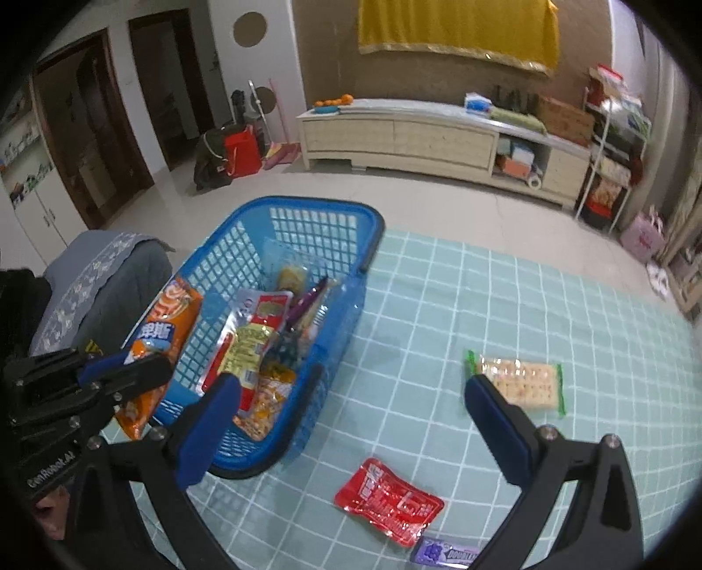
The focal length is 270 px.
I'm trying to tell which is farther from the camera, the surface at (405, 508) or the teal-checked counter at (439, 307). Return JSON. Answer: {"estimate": "teal-checked counter at (439, 307)"}
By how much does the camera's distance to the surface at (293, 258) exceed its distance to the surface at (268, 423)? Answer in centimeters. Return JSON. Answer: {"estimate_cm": 6.2}
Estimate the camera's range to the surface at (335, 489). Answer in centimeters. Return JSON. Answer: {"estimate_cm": 20.9}
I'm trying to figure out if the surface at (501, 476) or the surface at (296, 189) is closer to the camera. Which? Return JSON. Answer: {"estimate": "surface at (501, 476)"}
